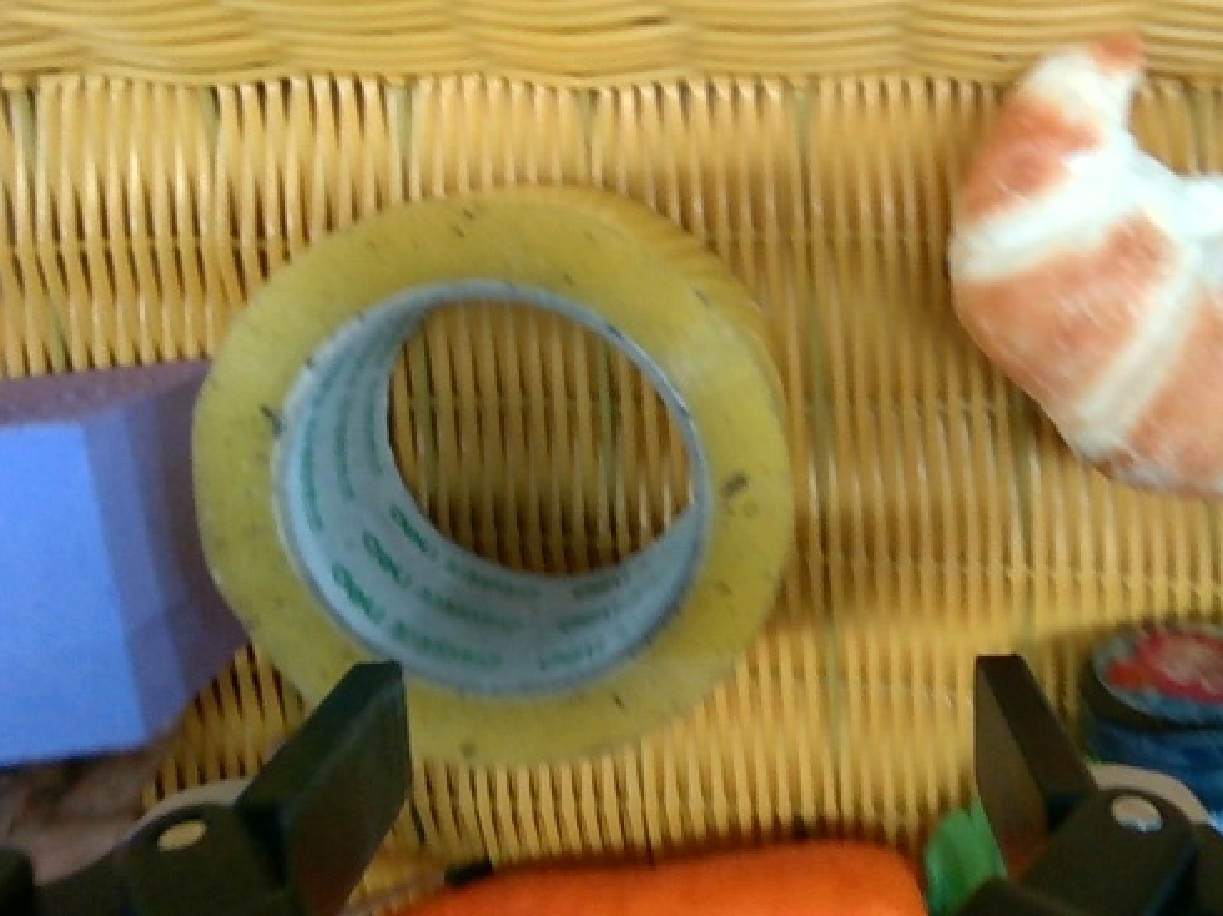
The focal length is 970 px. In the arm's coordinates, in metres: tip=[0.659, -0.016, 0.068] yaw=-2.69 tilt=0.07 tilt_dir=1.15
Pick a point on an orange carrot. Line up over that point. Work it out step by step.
Orange carrot: at (809, 877)
Spot straight below the gripper: (704, 619)
Offset right in the image: about 0.021 m
Offset up in the image: about -0.077 m
Image right, in the arm's axes = (cos(yaw), sin(yaw)) = (cos(-2.69), sin(-2.69)) = (-0.900, -0.436)
Image up, in the arm's axes = (-sin(yaw), cos(yaw)) = (0.436, -0.900)
Move = offset right * image right + offset up * image up = 0.021 * (-0.900, -0.436) + (-0.077) * (0.436, -0.900) = (-0.052, 0.060) m
Target = tip + move = (0.659, -0.016) + (-0.052, 0.060) = (0.607, 0.044) m
Length of the move = sqrt((-0.052)^2 + 0.060^2) = 0.079 m
Lined up already (within 0.02 m)? 0.079 >= 0.02, so no
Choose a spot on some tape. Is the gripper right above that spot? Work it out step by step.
Tape: at (532, 667)
Spot straight below the gripper: (704, 619)
Offset right in the image: about -0.036 m
Offset up in the image: about -0.014 m
Image right, in the arm's axes = (cos(yaw), sin(yaw)) = (cos(-2.69), sin(-2.69)) = (-0.900, -0.436)
Image up, in the arm's axes = (-sin(yaw), cos(yaw)) = (0.436, -0.900)
Move = offset right * image right + offset up * image up = -0.036 * (-0.900, -0.436) + (-0.014) * (0.436, -0.900) = (0.026, 0.028) m
Target = tip + move = (0.659, -0.016) + (0.026, 0.028) = (0.685, 0.012) m
Length of the move = sqrt(0.026^2 + 0.028^2) = 0.038 m
Lined up (within 0.02 m)? 0.038 >= 0.02, so no
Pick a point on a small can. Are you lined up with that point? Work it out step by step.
Small can: at (1209, 705)
Spot straight below the gripper: (704, 619)
Offset right in the image: about 0.102 m
Offset up in the image: about -0.025 m
Image right, in the arm's axes = (cos(yaw), sin(yaw)) = (cos(-2.69), sin(-2.69)) = (-0.900, -0.436)
Image up, in the arm's axes = (-sin(yaw), cos(yaw)) = (0.436, -0.900)
Move = offset right * image right + offset up * image up = 0.102 * (-0.900, -0.436) + (-0.025) * (0.436, -0.900) = (-0.103, -0.022) m
Target = tip + move = (0.659, -0.016) + (-0.103, -0.022) = (0.556, -0.038) m
Length of the move = sqrt((-0.103)^2 + (-0.022)^2) = 0.105 m
Lined up (within 0.02 m)? 0.105 >= 0.02, so no
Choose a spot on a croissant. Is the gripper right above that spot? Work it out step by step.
Croissant: at (1204, 328)
Spot straight below the gripper: (704, 619)
Offset right in the image: about 0.090 m
Offset up in the image: about 0.055 m
Image right, in the arm's axes = (cos(yaw), sin(yaw)) = (cos(-2.69), sin(-2.69)) = (-0.900, -0.436)
Image up, in the arm's axes = (-sin(yaw), cos(yaw)) = (0.436, -0.900)
Move = offset right * image right + offset up * image up = 0.090 * (-0.900, -0.436) + 0.055 * (0.436, -0.900) = (-0.057, -0.089) m
Target = tip + move = (0.659, -0.016) + (-0.057, -0.089) = (0.602, -0.105) m
Length of the move = sqrt((-0.057)^2 + (-0.089)^2) = 0.106 m
Lined up (within 0.02 m)? 0.106 >= 0.02, so no
